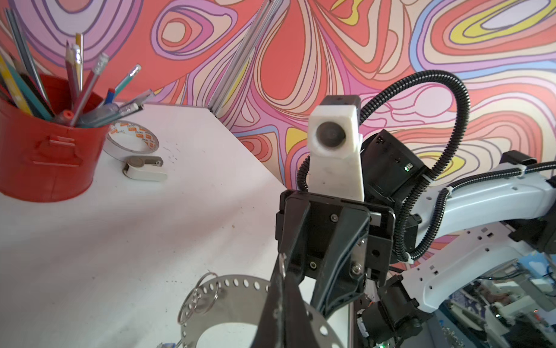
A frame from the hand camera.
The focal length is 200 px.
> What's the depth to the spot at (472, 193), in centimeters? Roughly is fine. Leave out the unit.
28
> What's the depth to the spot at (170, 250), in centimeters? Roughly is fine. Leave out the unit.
32
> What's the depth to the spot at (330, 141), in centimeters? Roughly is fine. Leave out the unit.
15
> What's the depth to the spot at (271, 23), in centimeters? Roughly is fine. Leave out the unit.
70
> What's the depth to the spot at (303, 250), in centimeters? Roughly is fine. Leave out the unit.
18
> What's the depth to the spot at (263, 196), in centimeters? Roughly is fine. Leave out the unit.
59
